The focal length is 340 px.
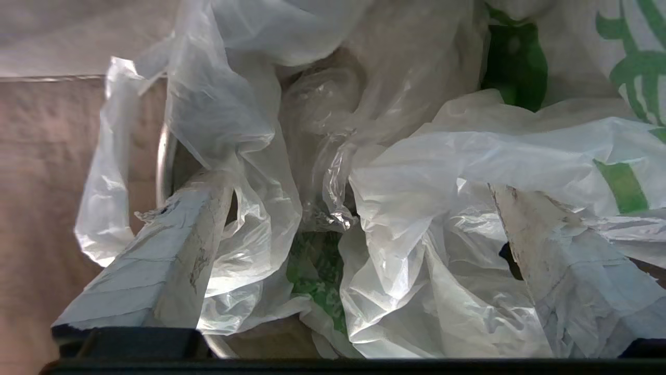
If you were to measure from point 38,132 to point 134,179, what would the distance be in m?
0.129

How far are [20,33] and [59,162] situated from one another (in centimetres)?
15.3

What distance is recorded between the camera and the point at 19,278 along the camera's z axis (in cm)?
49.9

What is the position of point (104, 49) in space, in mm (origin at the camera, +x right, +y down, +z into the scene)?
(-266, -163, 385)

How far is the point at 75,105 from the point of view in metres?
0.408

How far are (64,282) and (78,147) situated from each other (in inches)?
8.58

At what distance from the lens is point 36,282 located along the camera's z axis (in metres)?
0.499

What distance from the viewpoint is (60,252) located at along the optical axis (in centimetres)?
47.8

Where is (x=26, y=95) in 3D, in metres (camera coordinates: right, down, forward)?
(-0.378, -0.117, 0.408)

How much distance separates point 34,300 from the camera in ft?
1.676

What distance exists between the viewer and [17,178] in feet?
1.459

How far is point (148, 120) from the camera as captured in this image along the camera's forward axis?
0.407 m

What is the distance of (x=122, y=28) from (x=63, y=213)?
26.4cm

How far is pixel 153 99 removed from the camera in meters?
0.400

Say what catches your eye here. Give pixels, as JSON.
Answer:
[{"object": "bag", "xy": [442, 172]}]
